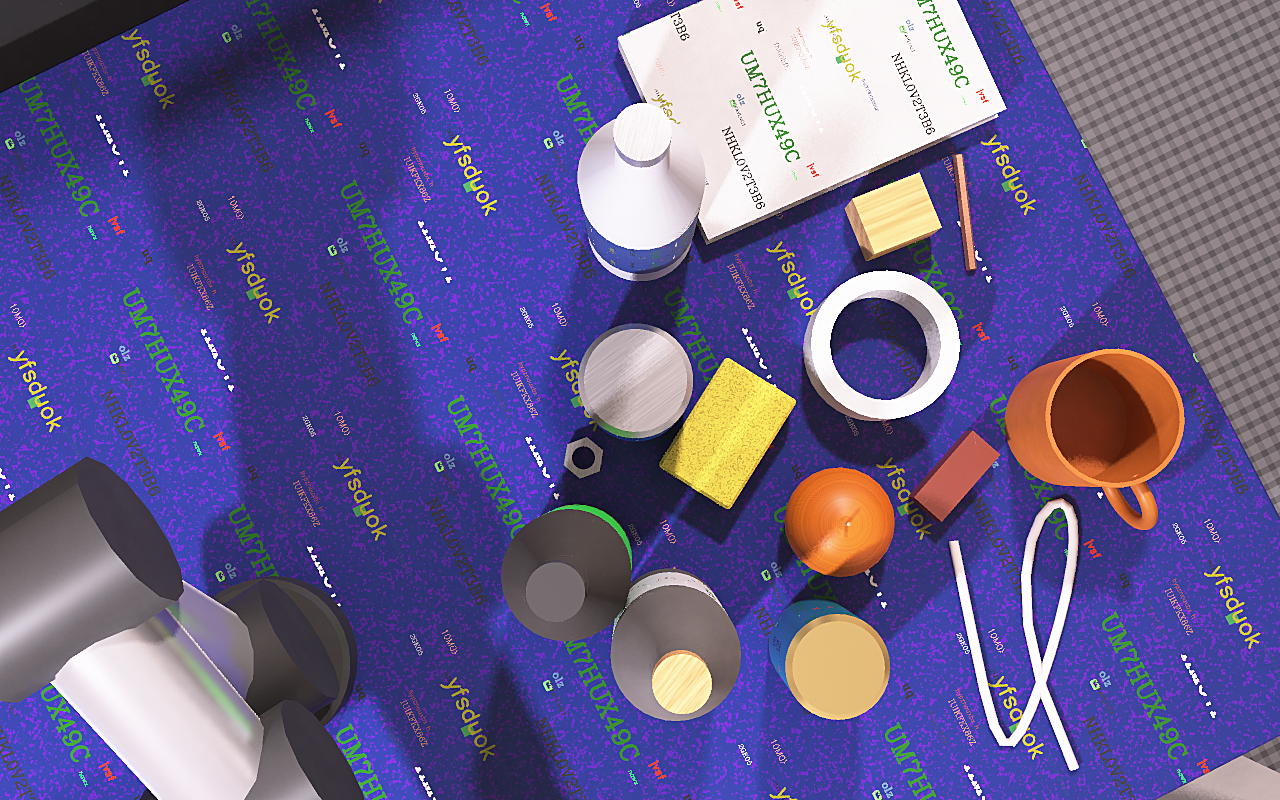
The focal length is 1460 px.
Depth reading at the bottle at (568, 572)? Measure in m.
0.740 metres
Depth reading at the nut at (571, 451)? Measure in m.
1.030 metres
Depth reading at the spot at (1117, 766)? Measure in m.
1.034 metres
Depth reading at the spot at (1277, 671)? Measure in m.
1.038 metres
